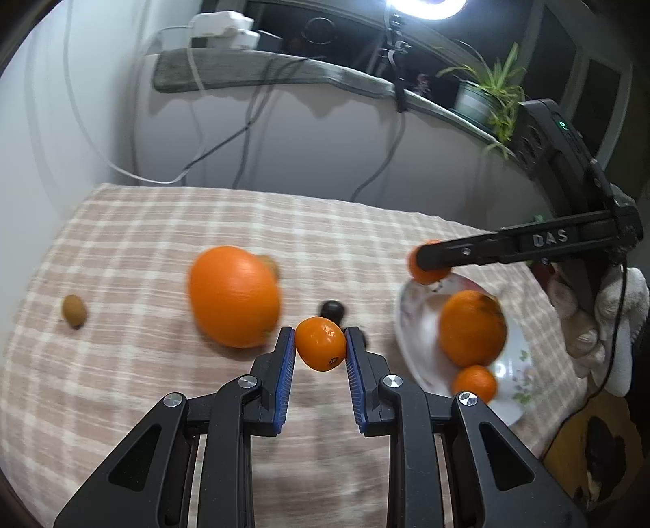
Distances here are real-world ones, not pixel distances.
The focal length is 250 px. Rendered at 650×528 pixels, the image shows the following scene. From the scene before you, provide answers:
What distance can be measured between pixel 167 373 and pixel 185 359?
0.060ft

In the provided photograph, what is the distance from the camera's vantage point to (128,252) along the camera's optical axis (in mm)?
196

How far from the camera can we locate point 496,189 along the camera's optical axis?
1.858ft

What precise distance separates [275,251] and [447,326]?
0.18 metres

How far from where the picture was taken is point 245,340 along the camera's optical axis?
15.0 cm

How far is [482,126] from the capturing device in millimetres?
453

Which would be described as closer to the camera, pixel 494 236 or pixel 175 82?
pixel 494 236

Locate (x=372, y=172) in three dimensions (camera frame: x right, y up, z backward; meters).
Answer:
(0.112, 0.211, -0.499)

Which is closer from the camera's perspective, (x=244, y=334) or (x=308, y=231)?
(x=244, y=334)

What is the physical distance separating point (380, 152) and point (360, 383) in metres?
0.49

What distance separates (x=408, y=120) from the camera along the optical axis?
1.360 feet

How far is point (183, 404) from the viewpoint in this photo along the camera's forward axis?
6.3 centimetres

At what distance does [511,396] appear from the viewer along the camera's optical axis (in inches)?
6.35

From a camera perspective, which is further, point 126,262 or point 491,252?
point 126,262

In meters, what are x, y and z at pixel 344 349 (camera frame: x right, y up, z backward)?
(0.011, -0.037, -0.112)

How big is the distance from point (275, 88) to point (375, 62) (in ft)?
0.72

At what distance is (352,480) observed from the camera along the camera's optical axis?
120 millimetres
